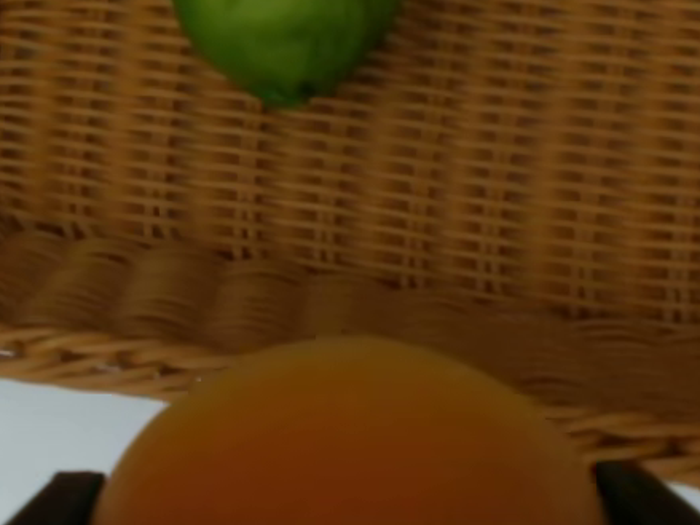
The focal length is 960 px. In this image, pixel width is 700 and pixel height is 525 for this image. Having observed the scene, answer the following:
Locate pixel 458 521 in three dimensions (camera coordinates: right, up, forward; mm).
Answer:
(10, -24, 90)

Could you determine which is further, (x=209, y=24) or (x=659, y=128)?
(x=659, y=128)

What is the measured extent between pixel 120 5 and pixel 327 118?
0.070 m

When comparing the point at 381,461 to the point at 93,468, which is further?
the point at 93,468

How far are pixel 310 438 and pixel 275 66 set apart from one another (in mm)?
150

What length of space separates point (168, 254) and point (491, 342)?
95mm

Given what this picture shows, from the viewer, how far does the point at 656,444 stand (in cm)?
22.1

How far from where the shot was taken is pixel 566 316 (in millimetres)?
273

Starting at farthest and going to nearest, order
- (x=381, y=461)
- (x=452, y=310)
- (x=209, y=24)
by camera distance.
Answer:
(x=452, y=310) → (x=209, y=24) → (x=381, y=461)

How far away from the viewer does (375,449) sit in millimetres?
94

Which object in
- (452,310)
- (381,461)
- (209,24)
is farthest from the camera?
(452,310)

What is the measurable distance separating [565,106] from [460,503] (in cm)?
20.7

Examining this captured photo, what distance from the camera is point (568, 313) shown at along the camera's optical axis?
0.274 meters

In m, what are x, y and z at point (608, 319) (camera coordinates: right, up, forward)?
(0.071, -0.016, 0.269)

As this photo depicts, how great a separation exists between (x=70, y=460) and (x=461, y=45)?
16.9 centimetres

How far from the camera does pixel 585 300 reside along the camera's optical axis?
272 mm

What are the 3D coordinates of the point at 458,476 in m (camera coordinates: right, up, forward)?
(0.010, -0.021, 0.093)

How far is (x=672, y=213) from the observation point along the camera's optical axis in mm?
274

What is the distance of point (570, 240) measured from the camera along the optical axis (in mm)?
275

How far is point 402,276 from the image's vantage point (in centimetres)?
27.6

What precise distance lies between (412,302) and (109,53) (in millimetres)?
117

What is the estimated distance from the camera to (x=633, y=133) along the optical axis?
278 mm

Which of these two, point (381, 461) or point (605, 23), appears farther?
point (605, 23)
